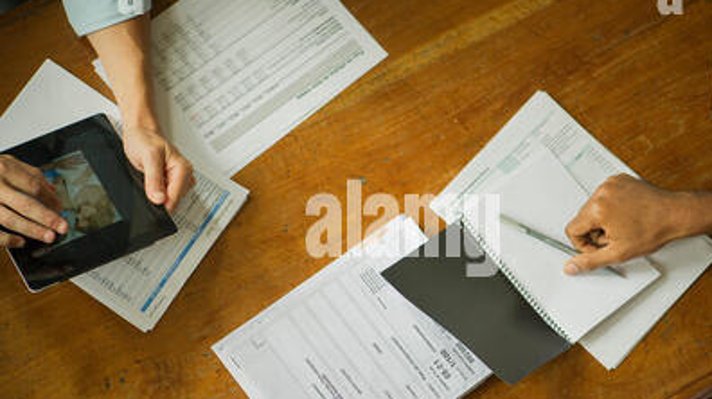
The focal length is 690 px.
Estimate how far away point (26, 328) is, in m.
0.815
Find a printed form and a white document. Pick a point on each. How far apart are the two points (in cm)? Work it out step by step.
Printed form: pixel (351, 363), depth ≈ 80.6 cm
White document: pixel (590, 178), depth ≈ 81.6 cm
Difference in the image plane ≈ 35.7 cm
Depth difference = 81.6 − 80.6 = 1.0 cm
Straight-line distance = √(difference in the image plane² + depth difference²) = √(35.7² + 1.0²) = 35.7 cm
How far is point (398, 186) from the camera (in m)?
0.827
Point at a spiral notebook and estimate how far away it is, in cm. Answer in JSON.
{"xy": [524, 266], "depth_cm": 78.9}
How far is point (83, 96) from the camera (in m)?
0.845
